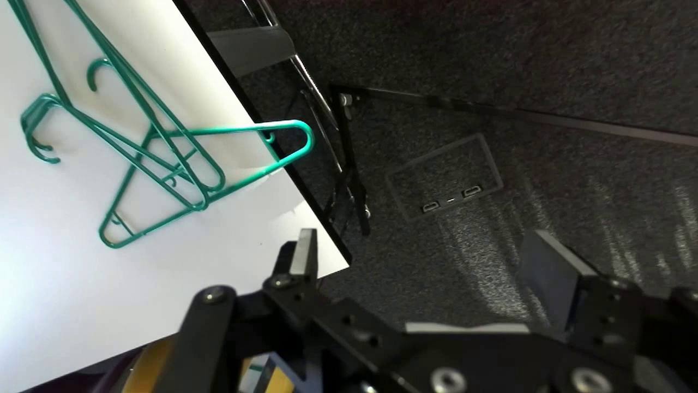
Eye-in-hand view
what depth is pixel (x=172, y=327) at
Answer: 70.2 centimeters
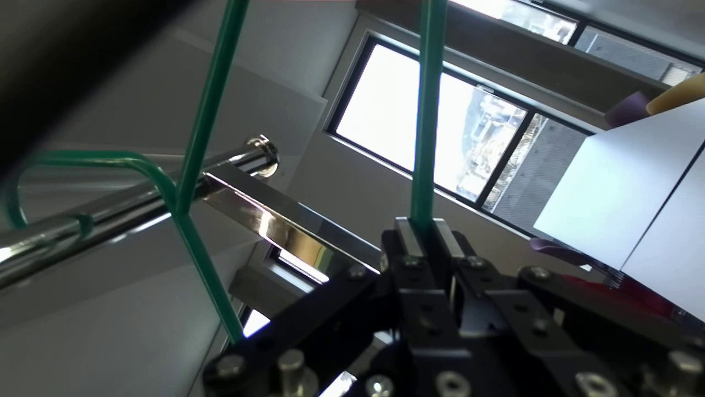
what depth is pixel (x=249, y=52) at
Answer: 230.4 centimeters
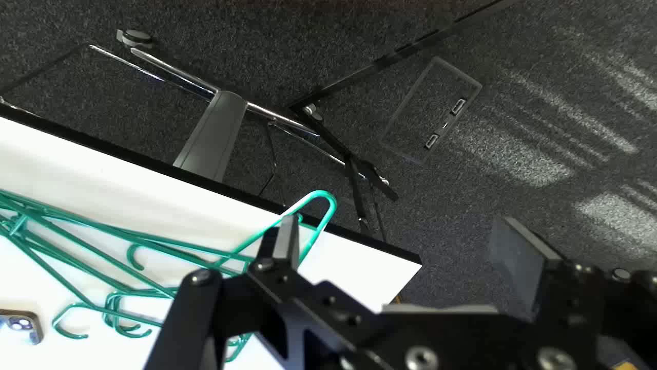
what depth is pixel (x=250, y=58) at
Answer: 110.7 centimeters
